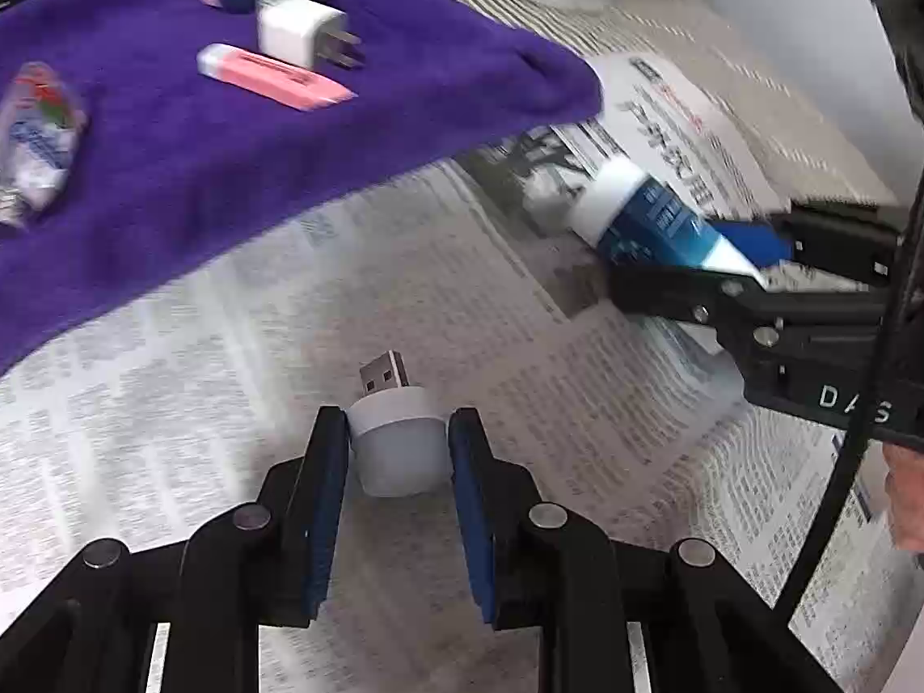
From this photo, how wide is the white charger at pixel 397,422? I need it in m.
0.022
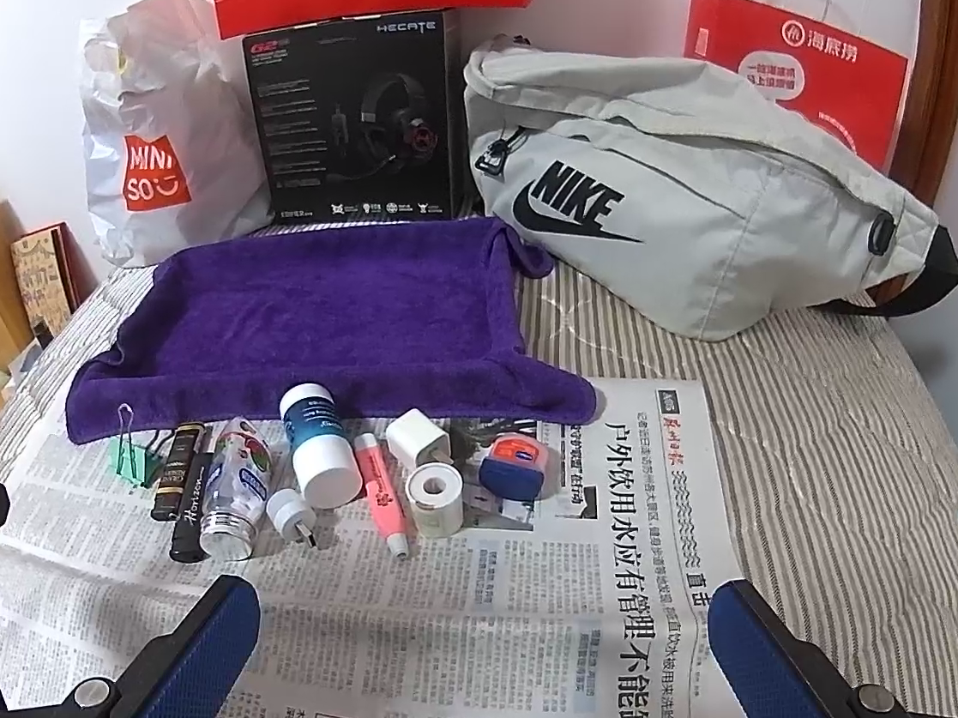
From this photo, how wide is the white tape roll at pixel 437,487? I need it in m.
0.027
